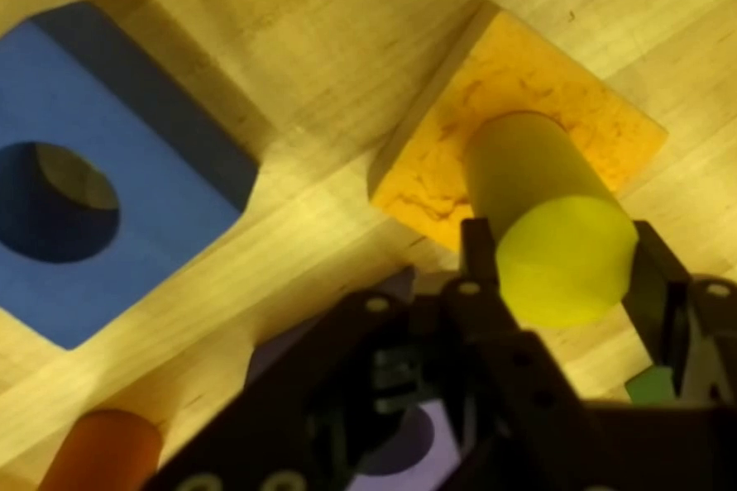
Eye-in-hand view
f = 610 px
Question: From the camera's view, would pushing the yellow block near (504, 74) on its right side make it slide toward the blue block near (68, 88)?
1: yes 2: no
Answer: 1

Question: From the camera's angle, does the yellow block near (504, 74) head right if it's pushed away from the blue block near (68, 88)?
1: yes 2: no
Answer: 1

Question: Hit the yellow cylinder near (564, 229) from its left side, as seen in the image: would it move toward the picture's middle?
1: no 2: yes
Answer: 1

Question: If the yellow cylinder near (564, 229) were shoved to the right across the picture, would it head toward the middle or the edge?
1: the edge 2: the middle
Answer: 1

